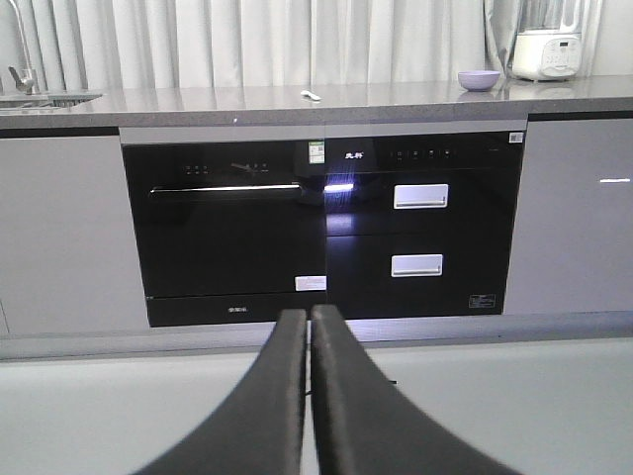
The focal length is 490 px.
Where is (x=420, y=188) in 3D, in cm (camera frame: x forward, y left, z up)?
(148.7, -35.2, 8.8)

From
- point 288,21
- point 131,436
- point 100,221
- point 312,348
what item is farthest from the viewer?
point 288,21

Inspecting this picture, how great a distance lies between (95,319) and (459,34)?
66.17 inches

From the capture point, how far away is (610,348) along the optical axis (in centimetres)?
162.8

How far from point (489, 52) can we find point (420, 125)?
76.8cm

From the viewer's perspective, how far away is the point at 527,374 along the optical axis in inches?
59.93

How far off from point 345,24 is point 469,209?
2.858 ft

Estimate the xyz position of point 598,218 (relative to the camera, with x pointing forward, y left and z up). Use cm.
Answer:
(153.0, -90.7, -0.1)

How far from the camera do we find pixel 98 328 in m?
1.621

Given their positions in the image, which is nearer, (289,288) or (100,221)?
(100,221)

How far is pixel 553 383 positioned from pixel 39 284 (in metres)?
1.591

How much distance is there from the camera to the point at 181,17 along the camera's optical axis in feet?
6.144

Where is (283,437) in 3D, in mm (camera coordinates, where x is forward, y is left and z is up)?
(67, 3, -30)

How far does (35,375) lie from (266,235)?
85.6cm

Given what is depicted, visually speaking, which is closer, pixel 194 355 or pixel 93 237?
pixel 93 237

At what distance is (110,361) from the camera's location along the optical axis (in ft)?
5.354

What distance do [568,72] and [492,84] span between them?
1.354 feet

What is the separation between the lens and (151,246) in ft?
4.977

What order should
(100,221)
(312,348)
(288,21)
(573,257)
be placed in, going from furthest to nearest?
(288,21), (573,257), (100,221), (312,348)

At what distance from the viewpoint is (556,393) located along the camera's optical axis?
1.438 m

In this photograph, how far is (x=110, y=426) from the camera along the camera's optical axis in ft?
4.464

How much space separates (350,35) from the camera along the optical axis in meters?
1.888

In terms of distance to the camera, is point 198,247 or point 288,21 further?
point 288,21
